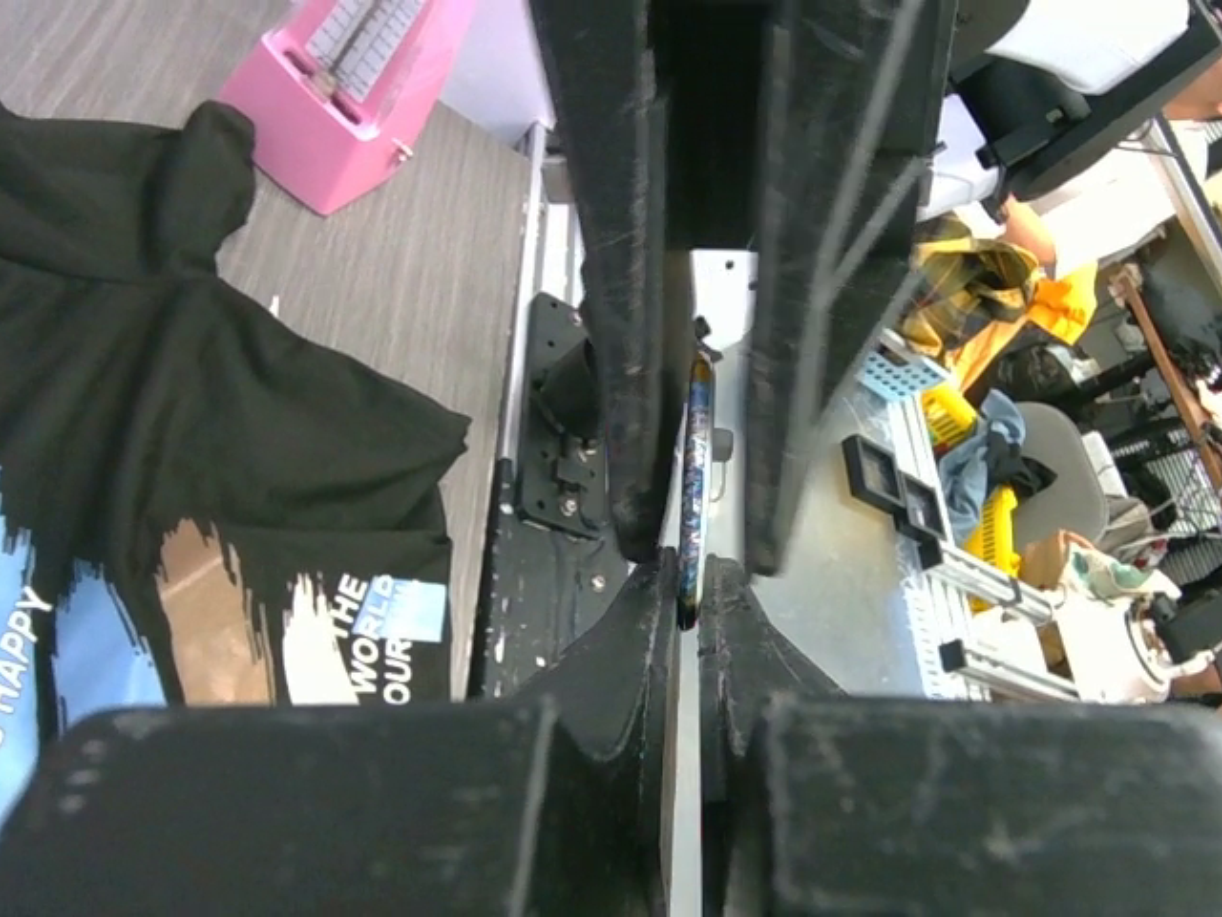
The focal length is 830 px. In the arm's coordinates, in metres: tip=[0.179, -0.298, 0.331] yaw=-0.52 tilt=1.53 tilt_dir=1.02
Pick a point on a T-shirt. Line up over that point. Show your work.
T-shirt: pixel (170, 543)
Going straight down, the gripper lands at: (204, 849)
Gap right in the picture ≈ -0.056 m
Gap up in the picture ≈ 0.119 m
Picture right, in the arm's axes = (cos(yaw), sin(yaw)) = (cos(-0.52), sin(-0.52)) = (0.868, -0.497)
Picture up, in the arm's axes = (-sin(yaw), cos(yaw)) = (0.497, 0.868)
Move = gap right * picture right + gap up * picture up = -0.056 * (0.868, -0.497) + 0.119 * (0.497, 0.868) = (0.011, 0.131) m
Target = tip + move = (0.179, -0.298) + (0.011, 0.131) = (0.190, -0.167) m
Length of the move = sqrt(0.011^2 + 0.131^2) = 0.131 m
Lined up already (within 0.02 m)? 0.131 >= 0.02, so no
